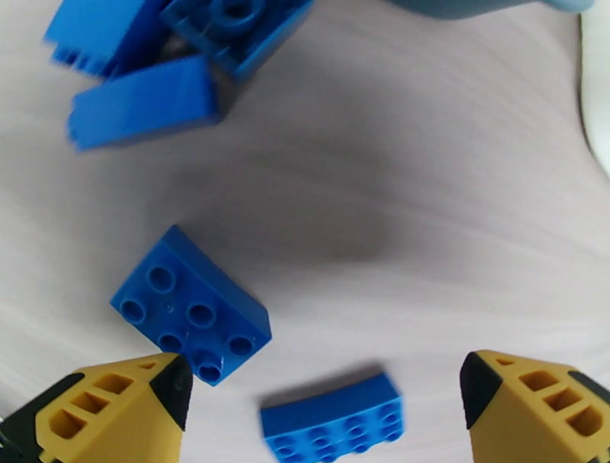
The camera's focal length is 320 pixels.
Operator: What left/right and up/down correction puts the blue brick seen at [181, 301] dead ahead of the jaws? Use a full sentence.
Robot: To line the gripper up with the blue brick seen at [181, 301], it should move 4.1 centimetres to the left and 2.5 centimetres up.
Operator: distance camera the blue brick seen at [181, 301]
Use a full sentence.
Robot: Measured from the camera, the blue brick seen at [181, 301] is 8.6 centimetres away.
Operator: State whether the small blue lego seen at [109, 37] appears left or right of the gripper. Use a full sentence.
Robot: Horizontally, the small blue lego seen at [109, 37] is offset from the gripper to the left.
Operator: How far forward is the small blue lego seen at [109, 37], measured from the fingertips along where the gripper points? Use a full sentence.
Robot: Measured along the approach axis, the fingertips are short of the small blue lego seen at [109, 37] by 1.5 centimetres.
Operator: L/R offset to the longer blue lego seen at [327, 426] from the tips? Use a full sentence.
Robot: The horizontal offset in the image from the tool tip to the longer blue lego seen at [327, 426] is 0.3 centimetres to the right.
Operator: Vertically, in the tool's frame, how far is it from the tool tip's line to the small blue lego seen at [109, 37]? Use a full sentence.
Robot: In the gripper's own frame, the small blue lego seen at [109, 37]'s up/down displacement from the approach line is 10.1 centimetres up.
